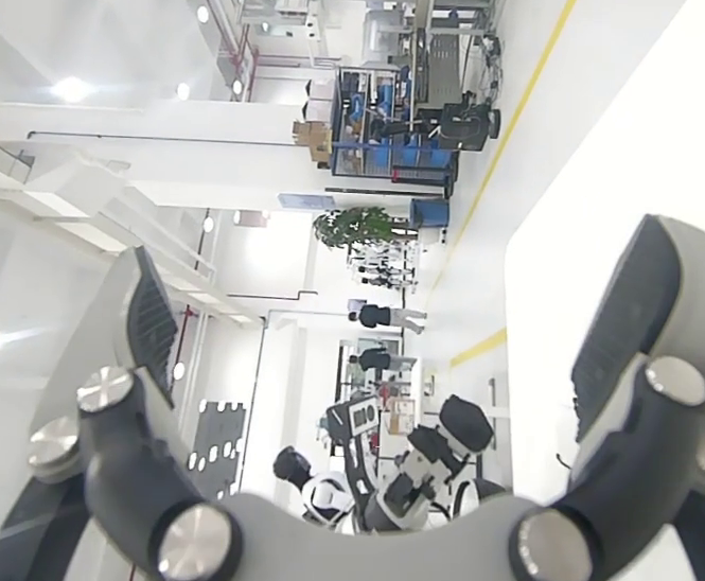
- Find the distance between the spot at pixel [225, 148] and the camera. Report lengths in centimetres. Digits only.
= 496.6
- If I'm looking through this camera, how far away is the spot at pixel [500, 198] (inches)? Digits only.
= 144.3
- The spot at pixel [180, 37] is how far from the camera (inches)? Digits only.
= 204.5
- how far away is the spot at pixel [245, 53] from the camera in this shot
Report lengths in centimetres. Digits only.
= 602.3
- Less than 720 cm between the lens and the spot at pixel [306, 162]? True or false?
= True.
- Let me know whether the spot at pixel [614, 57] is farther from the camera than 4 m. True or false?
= False.
